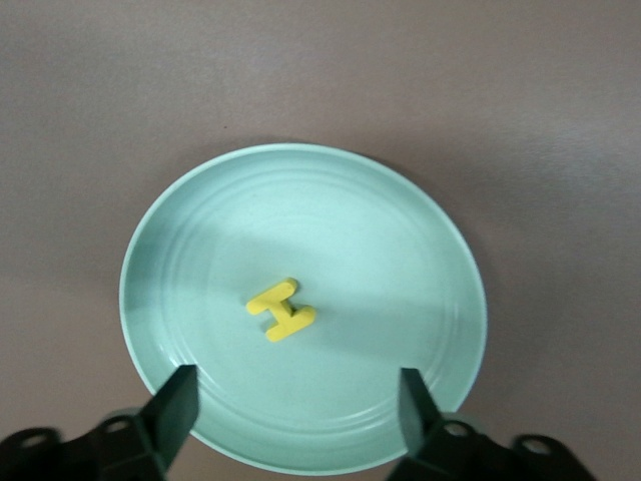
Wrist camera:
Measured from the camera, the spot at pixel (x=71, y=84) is 21 cm away.
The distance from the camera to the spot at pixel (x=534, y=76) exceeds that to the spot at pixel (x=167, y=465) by 6 cm.
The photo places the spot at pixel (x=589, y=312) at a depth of 22 cm.
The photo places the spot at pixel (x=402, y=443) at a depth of 23 cm.
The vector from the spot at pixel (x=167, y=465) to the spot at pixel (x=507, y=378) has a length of 20 cm.
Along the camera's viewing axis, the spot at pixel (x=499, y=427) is 25 cm out.
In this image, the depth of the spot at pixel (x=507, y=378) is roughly 24 cm.
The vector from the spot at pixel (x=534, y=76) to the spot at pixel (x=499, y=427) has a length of 21 cm.
